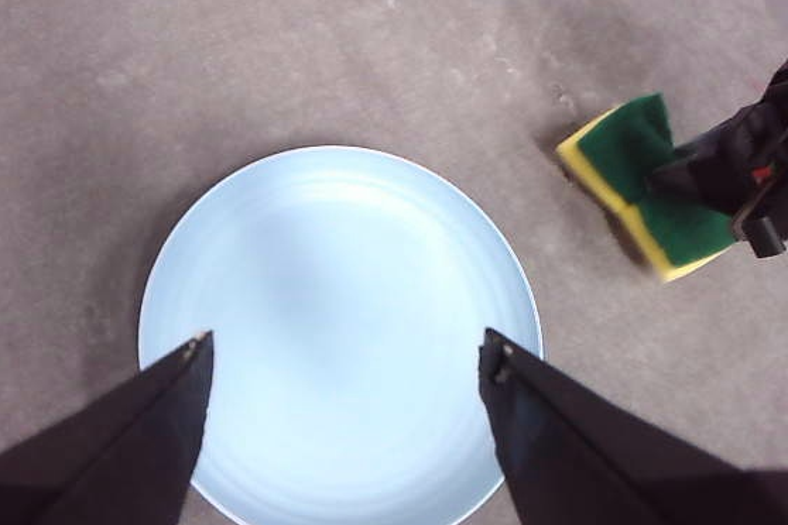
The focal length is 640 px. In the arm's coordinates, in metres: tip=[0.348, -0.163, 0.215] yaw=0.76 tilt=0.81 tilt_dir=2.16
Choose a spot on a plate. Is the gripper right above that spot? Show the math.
Plate: at (338, 306)
Going straight down, the gripper lands at: (276, 449)
Error right in the image ≈ 0.030 m
Error up in the image ≈ 0.072 m
Image right, in the arm's axes = (cos(yaw), sin(yaw)) = (cos(0.76), sin(0.76)) = (0.725, 0.689)
Image up, in the arm's axes = (-sin(yaw), cos(yaw)) = (-0.689, 0.725)
Move = error right · image right + error up · image up = 0.030 · (0.725, 0.689) + 0.072 · (-0.689, 0.725) = (-0.028, 0.073) m
Target = tip + move = (0.348, -0.163) + (-0.028, 0.073) = (0.320, -0.090) m
Distance to move = √((-0.028)² + 0.073²) = 0.078 m
Lined up (within 0.02 m)? 0.078 ≥ 0.02, so no
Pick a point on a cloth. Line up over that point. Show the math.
Cloth: at (640, 172)
Going straight down, the gripper lands at: (276, 449)
Error right in the image ≈ 0.207 m
Error up in the image ≈ 0.157 m
Image right, in the arm's axes = (cos(yaw), sin(yaw)) = (cos(0.76), sin(0.76)) = (0.725, 0.689)
Image up, in the arm's axes = (-sin(yaw), cos(yaw)) = (-0.689, 0.725)
Move = error right · image right + error up · image up = 0.207 · (0.725, 0.689) + 0.157 · (-0.689, 0.725) = (0.042, 0.256) m
Target = tip + move = (0.348, -0.163) + (0.042, 0.256) = (0.390, 0.093) m
Distance to move = √(0.042² + 0.256²) = 0.259 m
Lined up already (within 0.02 m)? 0.259 ≥ 0.02, so no
